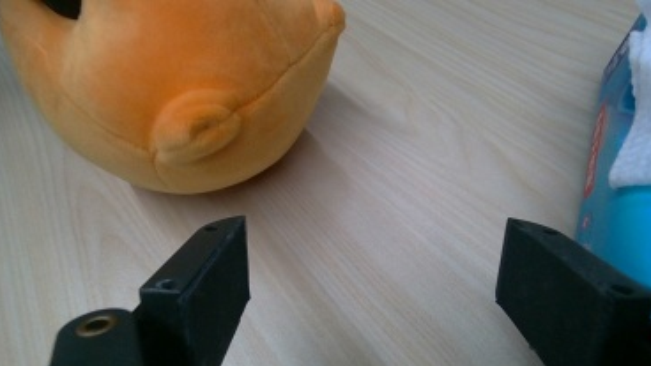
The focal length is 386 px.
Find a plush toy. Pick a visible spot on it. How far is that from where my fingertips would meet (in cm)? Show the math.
Where the fingertips would meet: at (366, 234), depth ~ 11.2 cm
Plush toy: at (174, 87), depth ~ 13.6 cm
Forward = object depth - fingertip depth = 13.6 - 11.2 = 2.4 cm
Right of the fingertips ~ -6.6 cm
Down from the fingertips ~ -5.1 cm
Total distance = sqrt(forward**2 + right**2 + down**2) = sqrt(2.4**2 + (-6.6)**2 + (-5.1)**2) = 8.7 cm
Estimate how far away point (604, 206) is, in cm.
12.8
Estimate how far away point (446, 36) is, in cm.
26.9
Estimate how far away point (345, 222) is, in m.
0.183
